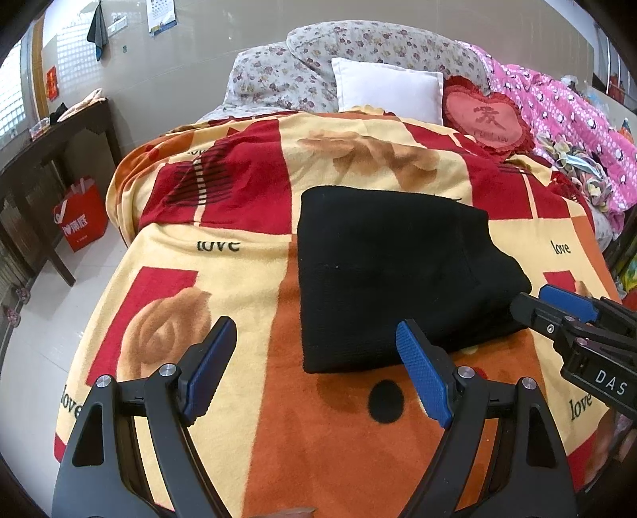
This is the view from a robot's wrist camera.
The surface at (124, 239) closer than the surface at (181, 369)?
=> no
Which object has the greater depth, the surface at (156, 281) or the surface at (509, 351)?
=> the surface at (156, 281)
So how far away from us is the surface at (221, 285) in this picture?
=> 23 centimetres
distance from camera to the surface at (478, 385)?
=> 6 centimetres
How much distance separates the camera from the surface at (123, 369)?
=> 16 centimetres
What is the true 3D distance from the surface at (221, 285) to the surface at (124, 239)?
=> 37 centimetres
